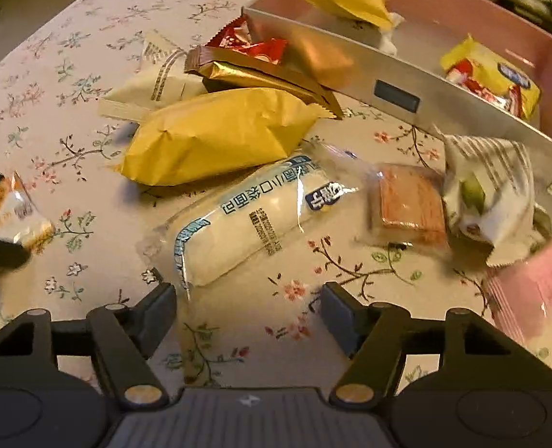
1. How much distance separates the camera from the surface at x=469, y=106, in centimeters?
about 18.6 centimeters
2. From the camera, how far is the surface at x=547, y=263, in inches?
about 5.8 inches
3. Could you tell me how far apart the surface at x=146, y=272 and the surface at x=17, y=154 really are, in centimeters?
about 16.1 centimeters
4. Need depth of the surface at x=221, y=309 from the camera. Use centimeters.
about 16.4 centimeters
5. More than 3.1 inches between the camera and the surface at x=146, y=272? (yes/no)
yes
